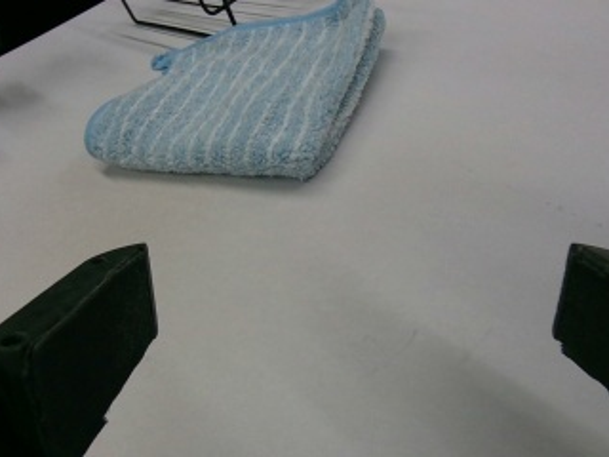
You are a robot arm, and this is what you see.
In this picture, how far from the camera is point (608, 214)? Round it. About 15cm
Tell me the distance from the camera to point (402, 301). Round it. About 15cm
Report the depth value at point (58, 387). Round it. About 6cm
Using depth, how far is point (569, 88) from point (552, 376)? Round it. About 15cm
Report the depth value at point (552, 376). Round it. About 12cm
Please determine how far apart point (103, 353) and point (107, 176) are. Round it. About 22cm
